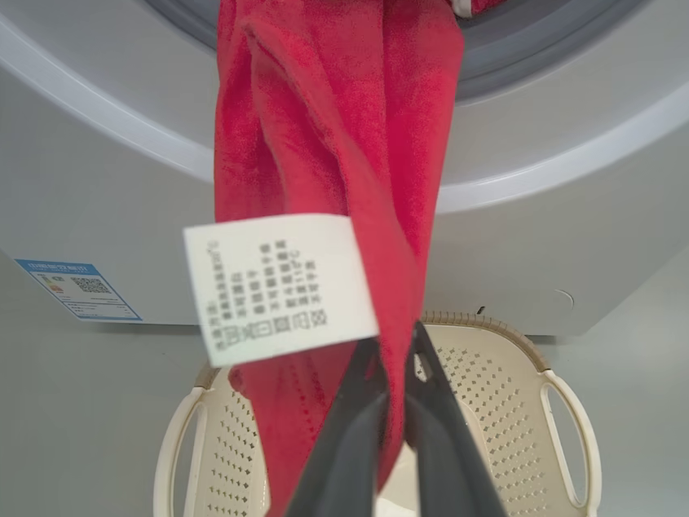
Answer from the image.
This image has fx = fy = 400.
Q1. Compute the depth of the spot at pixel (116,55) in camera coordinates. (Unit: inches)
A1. 9.2 in

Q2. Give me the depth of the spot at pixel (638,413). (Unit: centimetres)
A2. 43.5 cm

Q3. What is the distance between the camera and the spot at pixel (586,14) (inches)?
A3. 7.6 in

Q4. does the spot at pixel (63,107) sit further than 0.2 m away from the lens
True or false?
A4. True

